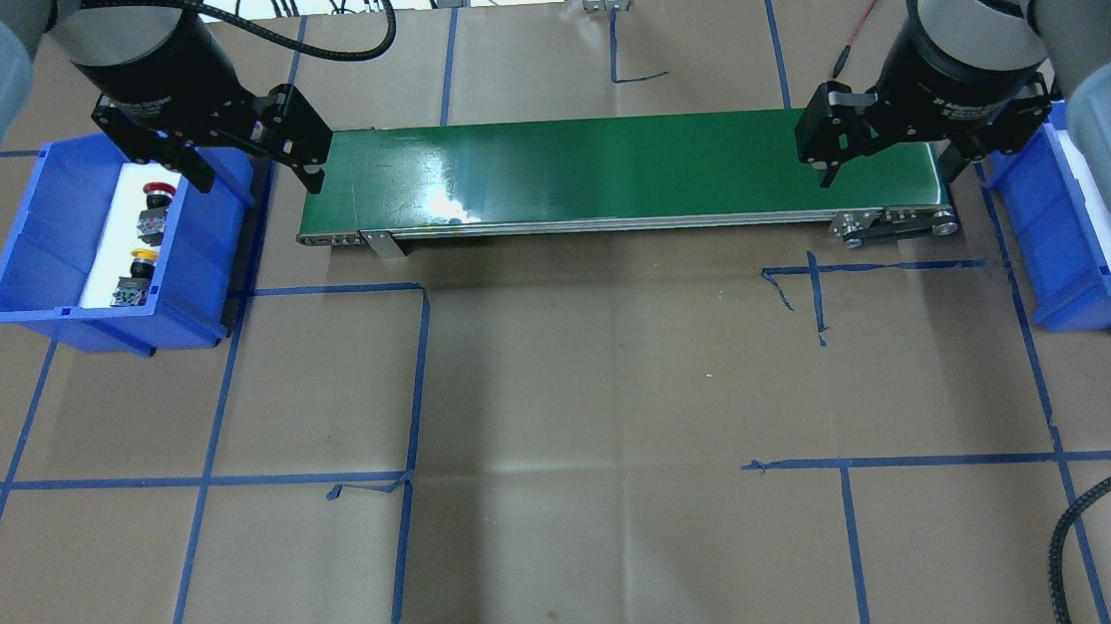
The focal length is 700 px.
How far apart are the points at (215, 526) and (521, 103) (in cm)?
66.1
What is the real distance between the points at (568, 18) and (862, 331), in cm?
63.7
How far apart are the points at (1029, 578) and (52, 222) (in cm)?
117.3
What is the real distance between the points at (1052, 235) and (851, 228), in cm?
22.1
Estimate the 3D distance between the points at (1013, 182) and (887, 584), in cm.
51.8
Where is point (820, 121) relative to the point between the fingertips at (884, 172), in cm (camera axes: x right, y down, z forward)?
-7.4, -2.1, -8.0
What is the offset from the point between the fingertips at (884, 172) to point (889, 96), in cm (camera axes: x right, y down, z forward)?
-4.2, -2.8, -11.2
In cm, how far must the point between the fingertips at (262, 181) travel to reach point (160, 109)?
14.0
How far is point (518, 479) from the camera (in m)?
0.792
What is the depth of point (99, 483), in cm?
81.2
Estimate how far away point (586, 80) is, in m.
1.024
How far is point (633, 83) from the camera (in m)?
1.011
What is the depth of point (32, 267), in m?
0.814
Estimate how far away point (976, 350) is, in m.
0.827
